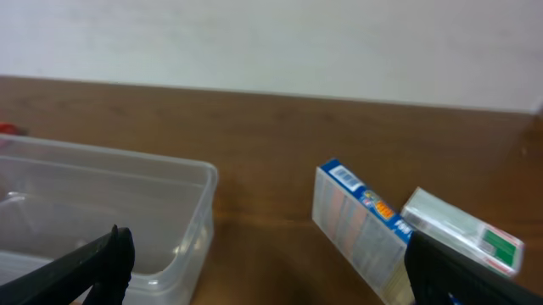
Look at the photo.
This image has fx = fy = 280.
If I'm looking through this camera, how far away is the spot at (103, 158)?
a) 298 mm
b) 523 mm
a)
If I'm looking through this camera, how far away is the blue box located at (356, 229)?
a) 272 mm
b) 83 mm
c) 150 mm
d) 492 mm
a)
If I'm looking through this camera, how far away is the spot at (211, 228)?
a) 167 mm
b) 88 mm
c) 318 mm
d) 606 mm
c)
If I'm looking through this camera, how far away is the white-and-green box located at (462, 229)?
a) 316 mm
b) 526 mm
a)
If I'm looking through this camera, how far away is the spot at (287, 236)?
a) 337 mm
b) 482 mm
a)
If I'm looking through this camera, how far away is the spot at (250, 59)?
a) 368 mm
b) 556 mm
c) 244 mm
b)
